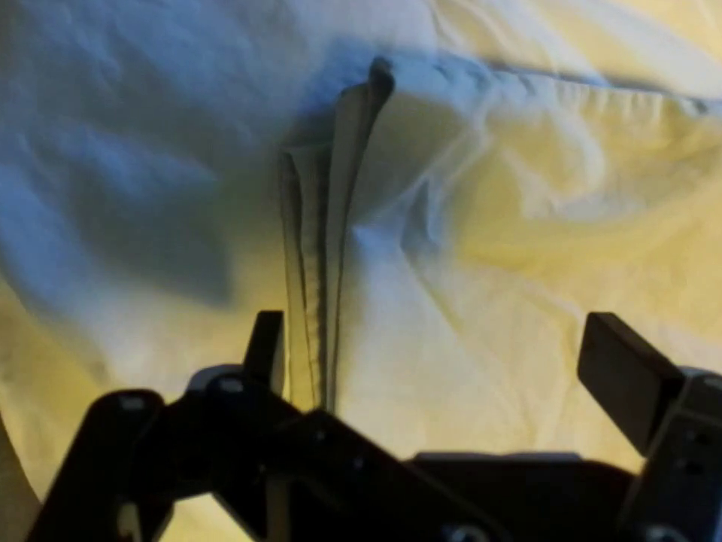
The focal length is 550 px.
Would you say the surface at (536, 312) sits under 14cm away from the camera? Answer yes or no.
no
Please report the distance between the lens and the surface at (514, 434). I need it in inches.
about 9.9in
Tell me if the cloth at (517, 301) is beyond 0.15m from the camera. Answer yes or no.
yes
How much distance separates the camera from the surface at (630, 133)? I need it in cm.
about 22.9cm
